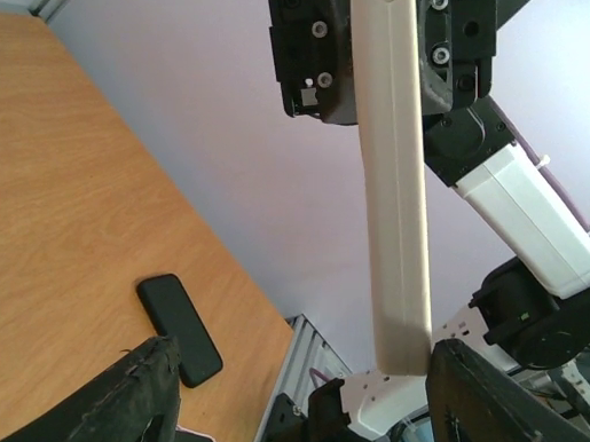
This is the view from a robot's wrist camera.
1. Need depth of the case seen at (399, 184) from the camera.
92 millimetres.
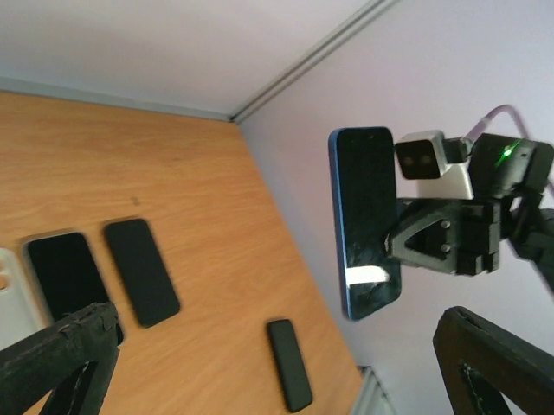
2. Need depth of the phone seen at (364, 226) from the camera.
255 millimetres.
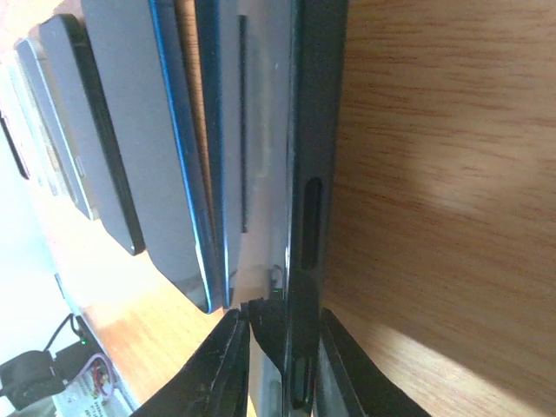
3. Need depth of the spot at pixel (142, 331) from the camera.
331 millimetres.
